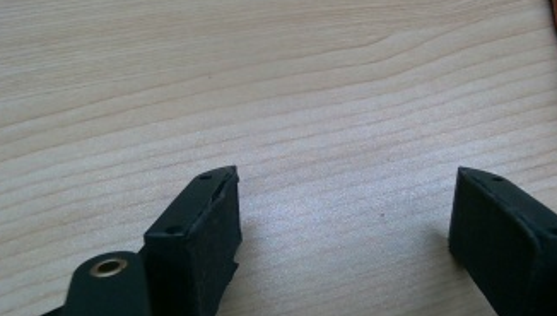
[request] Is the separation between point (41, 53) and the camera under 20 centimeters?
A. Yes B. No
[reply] A
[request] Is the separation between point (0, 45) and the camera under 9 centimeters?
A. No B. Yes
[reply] A
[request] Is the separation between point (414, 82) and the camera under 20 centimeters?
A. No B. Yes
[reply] B
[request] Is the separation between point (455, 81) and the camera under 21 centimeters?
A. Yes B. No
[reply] A
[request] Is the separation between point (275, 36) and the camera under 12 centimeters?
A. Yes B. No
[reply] B
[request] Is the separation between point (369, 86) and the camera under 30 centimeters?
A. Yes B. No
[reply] A
